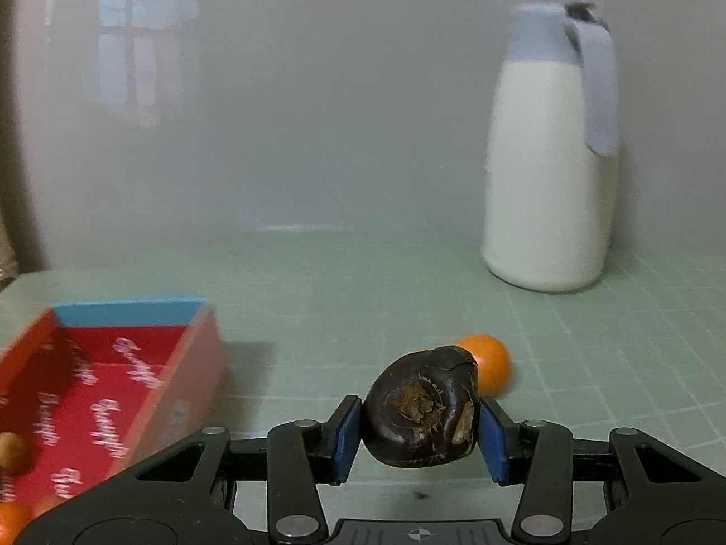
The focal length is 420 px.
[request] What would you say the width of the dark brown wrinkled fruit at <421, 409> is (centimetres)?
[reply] 3.8 cm.
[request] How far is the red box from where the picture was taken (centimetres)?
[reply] 25.3 cm.
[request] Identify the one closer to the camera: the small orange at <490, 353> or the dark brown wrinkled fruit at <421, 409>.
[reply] The dark brown wrinkled fruit.
